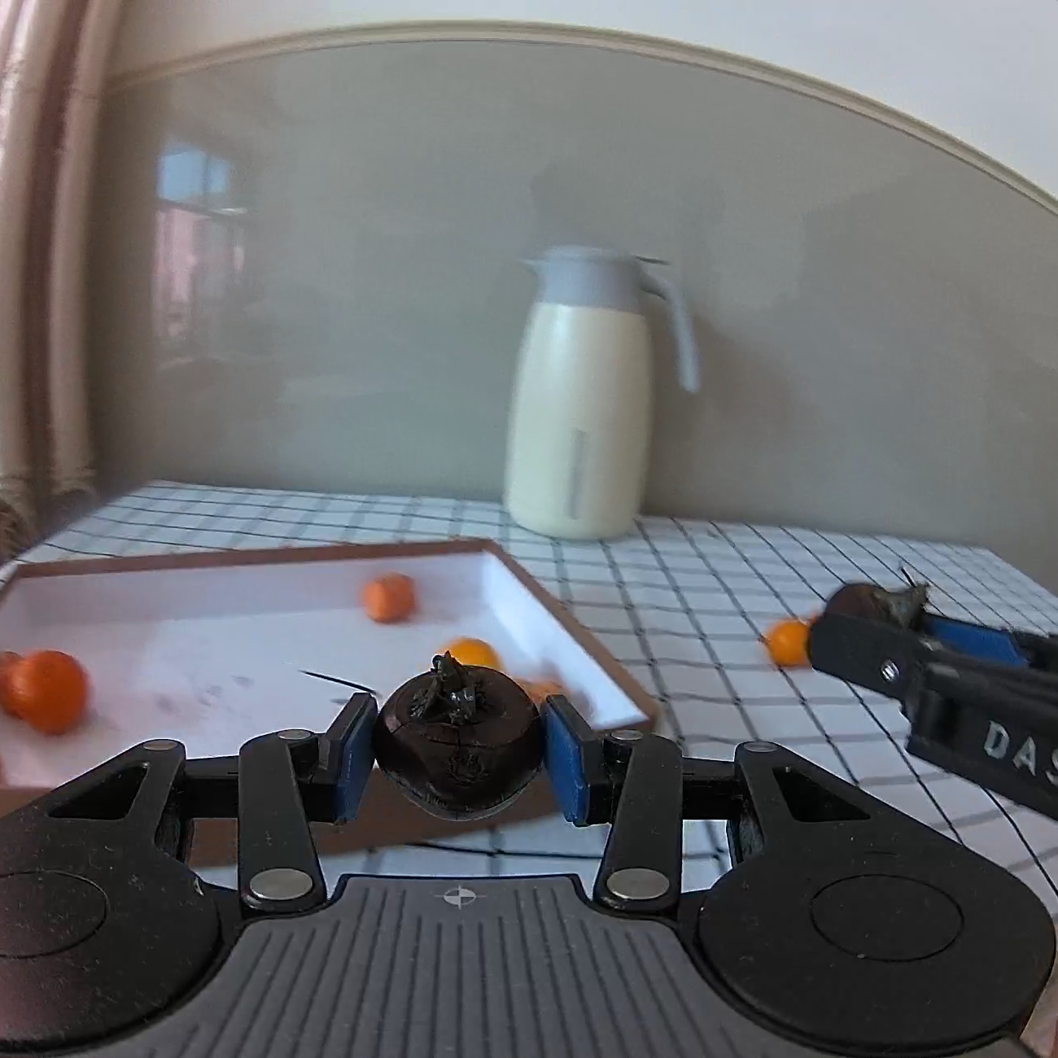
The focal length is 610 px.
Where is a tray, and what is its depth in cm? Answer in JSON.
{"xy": [191, 648], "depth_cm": 34.0}
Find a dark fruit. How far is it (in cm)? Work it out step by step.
Position in the image: (458, 736)
Endpoints: (403, 792), (518, 685)
Size in the image = sqrt((518 - 403)^2 + (792 - 685)^2) = 157 px
Actual size ≈ 3.5 cm
Distance = focal length * actual size / size in the image = 610 * 3.5 / 157 = 13.6 cm
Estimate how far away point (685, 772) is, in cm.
9.1
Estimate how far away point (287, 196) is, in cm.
57.3
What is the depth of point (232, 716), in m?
0.29
